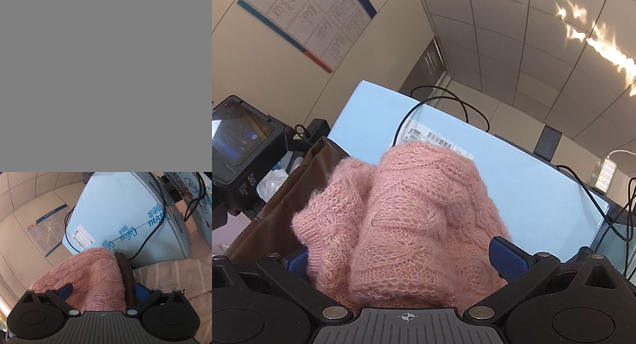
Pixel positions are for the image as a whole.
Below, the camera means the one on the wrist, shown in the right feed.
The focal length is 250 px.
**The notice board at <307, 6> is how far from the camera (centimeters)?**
138.8 cm

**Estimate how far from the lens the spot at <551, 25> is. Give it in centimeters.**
176.6 cm

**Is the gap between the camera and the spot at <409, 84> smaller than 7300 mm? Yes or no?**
Yes

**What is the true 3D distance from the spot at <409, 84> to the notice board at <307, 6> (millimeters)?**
1990 mm

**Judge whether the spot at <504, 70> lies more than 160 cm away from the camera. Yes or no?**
Yes

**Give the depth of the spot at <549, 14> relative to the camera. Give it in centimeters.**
164.6 cm

